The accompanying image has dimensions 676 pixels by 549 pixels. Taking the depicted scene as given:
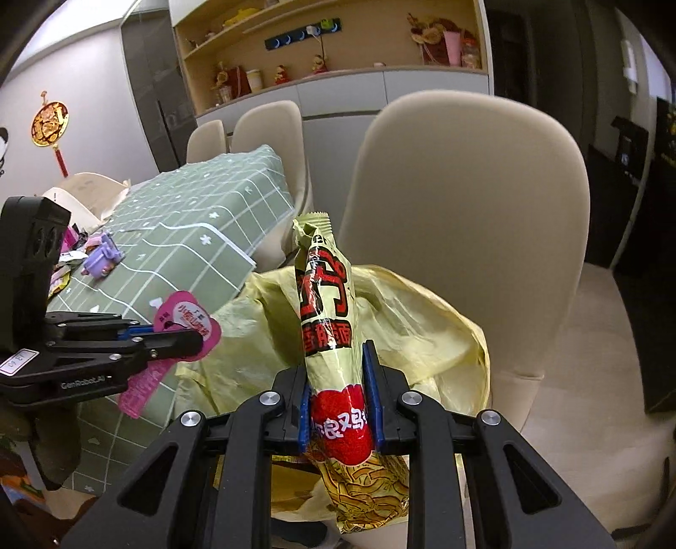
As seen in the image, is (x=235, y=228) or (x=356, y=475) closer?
(x=356, y=475)

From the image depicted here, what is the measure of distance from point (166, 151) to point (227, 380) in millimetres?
2231

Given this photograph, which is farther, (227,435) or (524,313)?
(524,313)

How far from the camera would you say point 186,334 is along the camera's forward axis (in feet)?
0.483

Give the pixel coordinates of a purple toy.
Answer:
(100, 256)

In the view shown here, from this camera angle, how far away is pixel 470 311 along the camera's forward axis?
373 millimetres

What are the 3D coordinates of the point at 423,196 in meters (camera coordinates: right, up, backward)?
(0.126, 0.132, -0.363)

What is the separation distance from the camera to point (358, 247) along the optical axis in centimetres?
47.7

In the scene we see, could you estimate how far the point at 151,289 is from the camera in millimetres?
227

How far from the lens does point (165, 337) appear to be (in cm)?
13.4

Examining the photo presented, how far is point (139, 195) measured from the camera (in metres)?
0.602

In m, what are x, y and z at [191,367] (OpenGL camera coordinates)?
(-0.139, -0.078, -0.210)

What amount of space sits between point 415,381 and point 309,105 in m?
1.234

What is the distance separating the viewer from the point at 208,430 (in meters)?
0.062

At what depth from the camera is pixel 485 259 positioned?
0.329 meters

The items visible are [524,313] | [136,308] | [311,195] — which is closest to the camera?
[136,308]

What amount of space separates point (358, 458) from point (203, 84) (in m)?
1.986

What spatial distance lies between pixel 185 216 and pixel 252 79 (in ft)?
4.799
